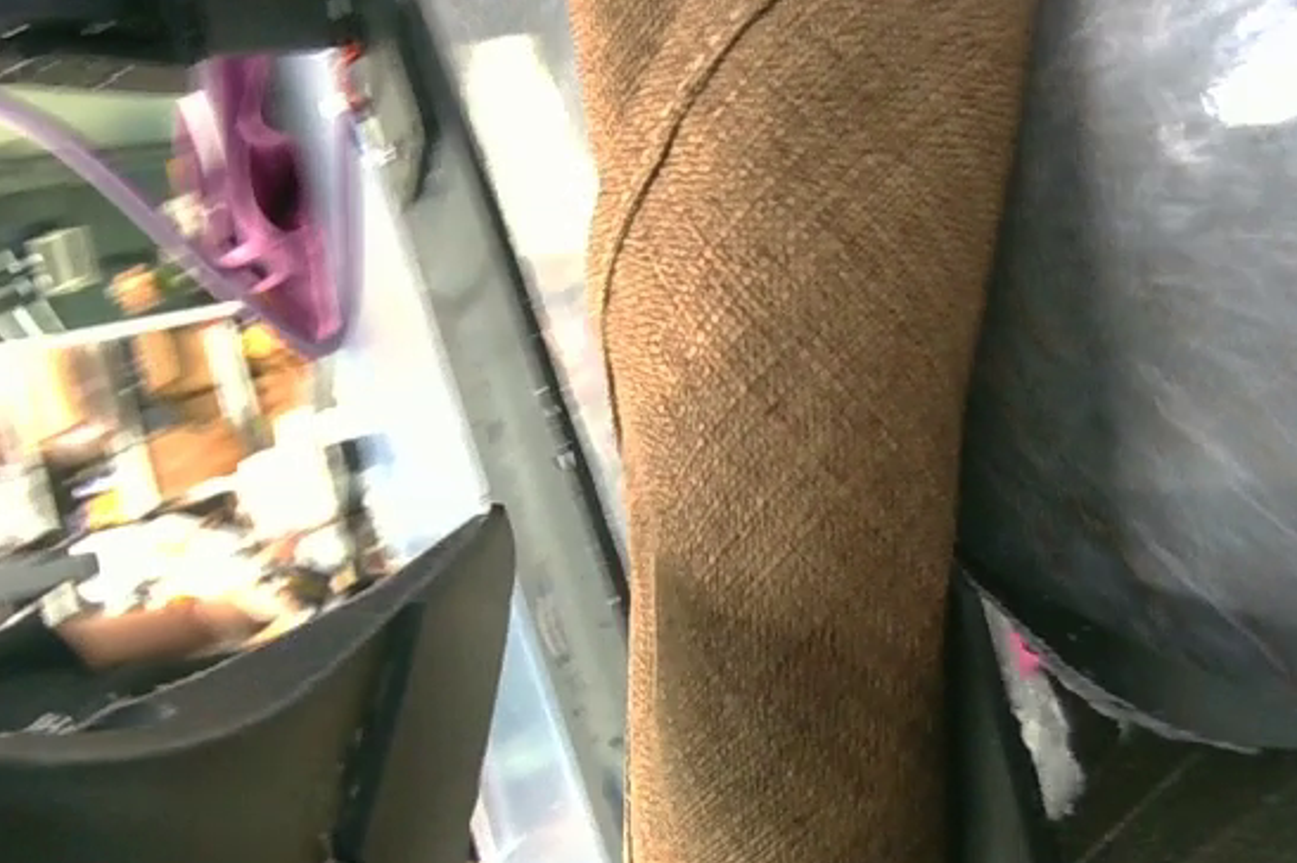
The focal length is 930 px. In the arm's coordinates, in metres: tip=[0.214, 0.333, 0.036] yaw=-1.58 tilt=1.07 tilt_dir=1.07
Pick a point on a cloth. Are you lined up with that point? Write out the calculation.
Cloth: at (802, 60)
Spot straight below the gripper: (845, 486)
Gap right in the image: about 0.026 m, after correcting for the viewing angle (in raw pixels, the point is left of the landing spot)
Gap up in the image: about 0.074 m
Image right, in the arm's axes = (cos(yaw), sin(yaw)) = (cos(-1.58), sin(-1.58)) = (-0.009, -1.000)
Image up, in the arm's axes = (-sin(yaw), cos(yaw)) = (1.000, -0.009)
Move = gap right * image right + gap up * image up = 0.026 * (-0.009, -1.000) + 0.074 * (1.000, -0.009) = (0.074, -0.027) m
Goal = tip + move = (0.214, 0.333) + (0.074, -0.027) = (0.288, 0.306) m
Length of the move = sqrt(0.074^2 + (-0.027)^2) = 0.079 m
Lined up (within 0.02 m)? 0.079 >= 0.02, so no
